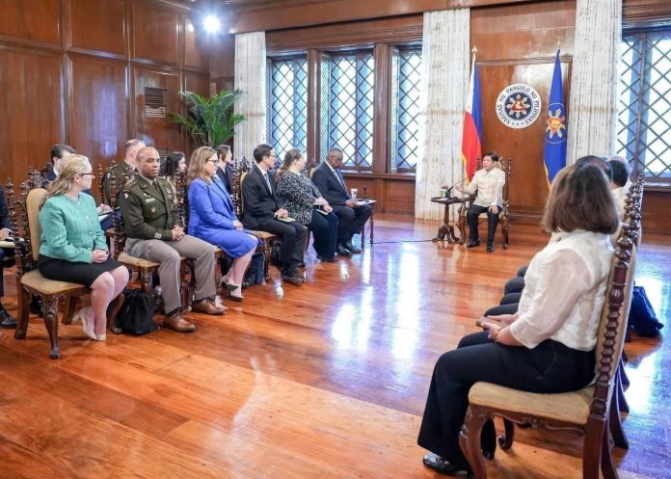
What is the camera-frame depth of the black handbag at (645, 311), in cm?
352.7
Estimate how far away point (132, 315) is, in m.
3.590
